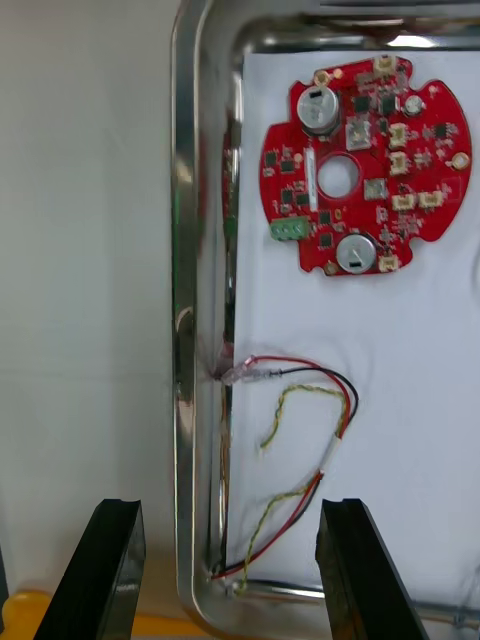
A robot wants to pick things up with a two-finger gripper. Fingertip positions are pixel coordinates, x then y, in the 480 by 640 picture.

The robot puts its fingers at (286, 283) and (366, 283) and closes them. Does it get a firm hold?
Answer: No

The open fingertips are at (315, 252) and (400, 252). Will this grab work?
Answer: Yes

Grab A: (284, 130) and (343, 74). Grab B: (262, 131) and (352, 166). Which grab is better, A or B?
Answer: A

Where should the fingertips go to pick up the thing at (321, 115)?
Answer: [[283, 141], [361, 85]]

